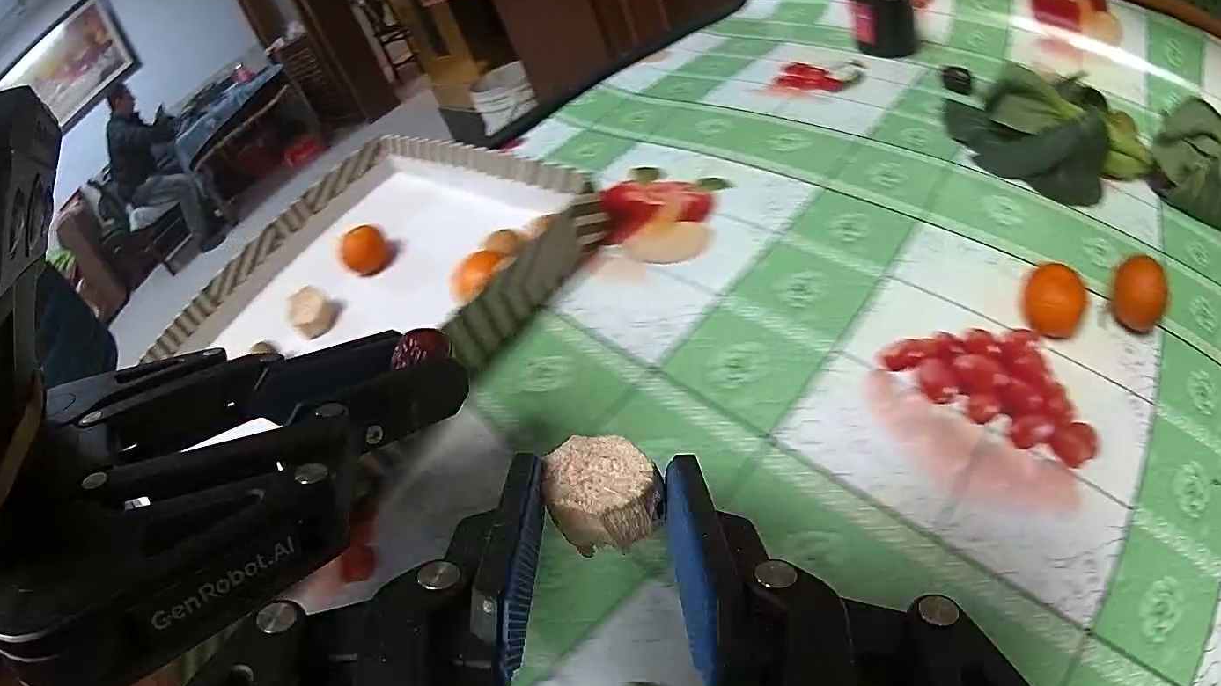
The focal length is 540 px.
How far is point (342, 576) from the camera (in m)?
0.191
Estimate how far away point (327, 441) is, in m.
0.112
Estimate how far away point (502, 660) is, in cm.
6.7
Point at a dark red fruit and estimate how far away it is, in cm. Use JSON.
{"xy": [415, 346], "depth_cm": 16.4}
